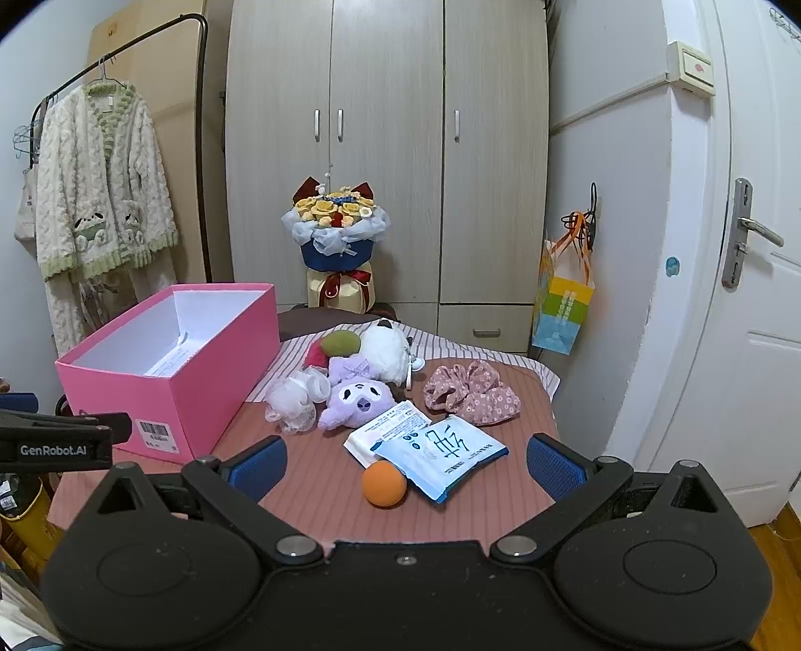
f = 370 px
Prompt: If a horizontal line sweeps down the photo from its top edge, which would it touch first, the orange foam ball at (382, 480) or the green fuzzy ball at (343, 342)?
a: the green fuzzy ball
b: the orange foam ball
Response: a

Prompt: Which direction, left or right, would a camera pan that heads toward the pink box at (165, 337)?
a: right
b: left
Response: b

